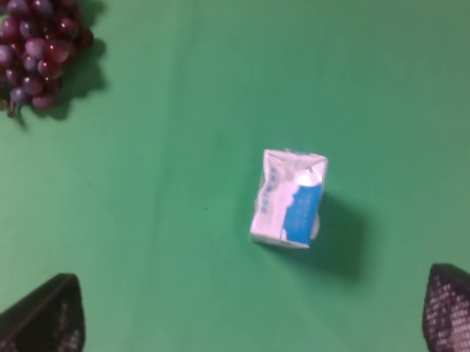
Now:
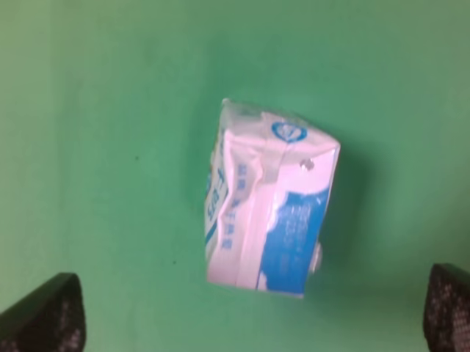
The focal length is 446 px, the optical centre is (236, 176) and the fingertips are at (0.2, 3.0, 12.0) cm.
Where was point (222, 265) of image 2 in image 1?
[261, 222]
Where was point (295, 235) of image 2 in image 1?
[303, 208]
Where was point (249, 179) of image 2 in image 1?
[277, 177]
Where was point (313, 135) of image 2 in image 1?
[312, 154]
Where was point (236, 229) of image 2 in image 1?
[269, 203]
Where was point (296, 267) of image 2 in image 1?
[304, 226]
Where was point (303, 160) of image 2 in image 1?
[307, 166]
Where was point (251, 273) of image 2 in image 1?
[277, 228]
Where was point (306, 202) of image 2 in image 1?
[309, 191]
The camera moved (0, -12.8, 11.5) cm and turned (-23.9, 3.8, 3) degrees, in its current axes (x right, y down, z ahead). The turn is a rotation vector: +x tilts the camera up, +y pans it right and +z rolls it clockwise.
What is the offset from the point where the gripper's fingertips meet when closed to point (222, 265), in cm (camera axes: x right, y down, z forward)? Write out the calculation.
Match in image 1: (261, 222)
Lens distortion: small
With the camera's turn undone = (261, 222) rotated by (23.9, -3.8, -3) degrees = (229, 30)
Shift in y = 30 - 265 = -235 px
Pixels from centre = 30 - 176 = -146 px
Depth = (focal length * move down - pixels from centre * move ahead) / shift = (446 * (-12.8) - (-146) * 11.5) / (-235) = (-5708.8 - (-1679)) / (-235) = -4029.8 / (-235) = 17.1 cm
Right of the camera = (x - centre x) * depth / focal length = (222 - 236) * 17.1 / 446 = -0.5 cm
Down from the camera = (y - centre y) * depth / focal length = (265 - 176) * 17.1 / 446 = 3.4 cm
Offset = (right, down, depth) - fingertips = (-0.5, 3.4, 17.1) - (0.2, 3.0, 12.0) = (-0.7, 0.4, 5.1) cm
Between the fingers? no
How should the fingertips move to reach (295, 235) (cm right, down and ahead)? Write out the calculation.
Match in image 1: (303, 208)
Lens distortion: small
With the camera's turn undone = (303, 208) rotated by (23.9, -3.8, -3) degrees = (272, 13)
Shift in y = 13 - 235 = -222 px
Pixels from centre = 13 - 176 = -163 px
Depth = (focal length * move down - pixels from centre * move ahead) / shift = (446 * (-12.8) - (-163) * 11.5) / (-222) = (-5708.8 - (-1874.5)) / (-222) = -3834.3 / (-222) = 17.3 cm
Right of the camera = (x - centre x) * depth / focal length = (295 - 236) * 17.3 / 446 = 2.3 cm
Down from the camera = (y - centre y) * depth / focal length = (235 - 176) * 17.3 / 446 = 2.3 cm
Offset = (right, down, depth) - fingertips = (2.3, 2.3, 17.3) - (0.2, 3.0, 12.0) = (2.1, -0.7, 5.3) cm
Between the fingers? no
